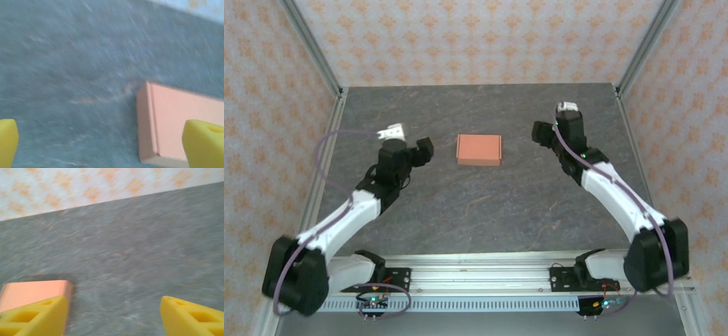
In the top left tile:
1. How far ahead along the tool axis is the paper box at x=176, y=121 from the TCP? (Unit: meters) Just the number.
0.142
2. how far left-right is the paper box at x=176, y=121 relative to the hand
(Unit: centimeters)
10.6 right
